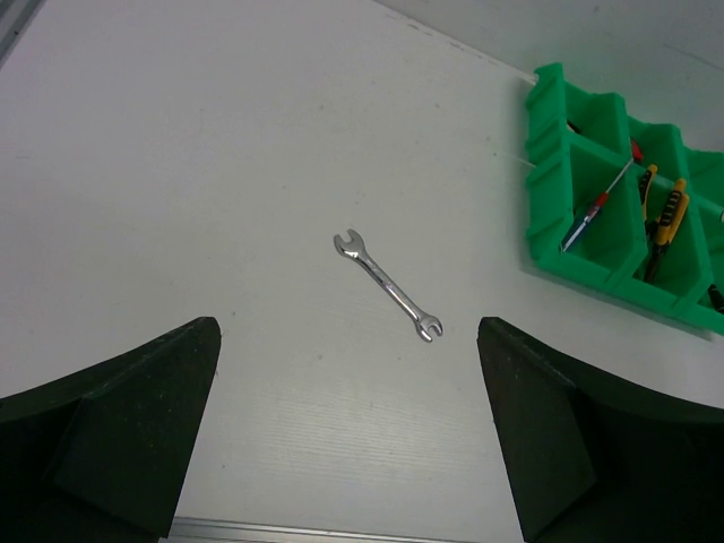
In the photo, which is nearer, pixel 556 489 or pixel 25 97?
pixel 556 489

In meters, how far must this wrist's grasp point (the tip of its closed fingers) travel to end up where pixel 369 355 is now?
0.30

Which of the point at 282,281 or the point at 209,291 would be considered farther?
the point at 282,281

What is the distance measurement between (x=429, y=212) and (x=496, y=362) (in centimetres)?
42.6

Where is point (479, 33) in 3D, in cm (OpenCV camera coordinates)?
(17.7, -37.9, 68.0)

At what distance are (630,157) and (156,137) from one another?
2.007 ft

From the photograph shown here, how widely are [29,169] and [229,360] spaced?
247 millimetres

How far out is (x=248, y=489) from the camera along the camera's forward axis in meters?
0.36

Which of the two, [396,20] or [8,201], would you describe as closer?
[8,201]

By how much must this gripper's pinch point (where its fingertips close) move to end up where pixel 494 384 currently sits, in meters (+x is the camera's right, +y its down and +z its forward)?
(0.045, 0.016, -0.016)

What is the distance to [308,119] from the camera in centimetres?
52.5

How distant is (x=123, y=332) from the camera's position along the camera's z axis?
1.214 ft

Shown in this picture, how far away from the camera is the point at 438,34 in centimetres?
68.2

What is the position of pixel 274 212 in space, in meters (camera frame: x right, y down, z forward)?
(-0.095, -0.069, 0.464)

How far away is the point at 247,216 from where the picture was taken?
0.45 meters

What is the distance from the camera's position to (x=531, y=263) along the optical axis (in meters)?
0.58

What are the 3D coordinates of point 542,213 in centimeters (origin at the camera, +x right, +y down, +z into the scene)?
(23.2, -8.4, 57.5)

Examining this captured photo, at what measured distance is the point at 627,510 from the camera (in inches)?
2.74

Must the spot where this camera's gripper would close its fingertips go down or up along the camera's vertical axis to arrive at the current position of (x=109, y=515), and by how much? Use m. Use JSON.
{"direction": "down", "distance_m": 0.030}

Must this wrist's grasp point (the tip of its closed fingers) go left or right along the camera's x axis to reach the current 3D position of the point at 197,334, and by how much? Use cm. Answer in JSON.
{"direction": "left", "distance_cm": 4.4}

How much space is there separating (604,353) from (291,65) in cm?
54.1

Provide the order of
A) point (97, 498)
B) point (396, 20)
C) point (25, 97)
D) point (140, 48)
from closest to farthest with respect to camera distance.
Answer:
point (97, 498) → point (25, 97) → point (140, 48) → point (396, 20)

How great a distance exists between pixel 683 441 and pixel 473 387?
17.29 inches

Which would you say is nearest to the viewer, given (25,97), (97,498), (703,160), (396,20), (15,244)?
(97,498)

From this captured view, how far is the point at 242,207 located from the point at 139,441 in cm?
37.9

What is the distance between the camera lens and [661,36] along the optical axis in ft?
2.16

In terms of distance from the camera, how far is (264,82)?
522 mm
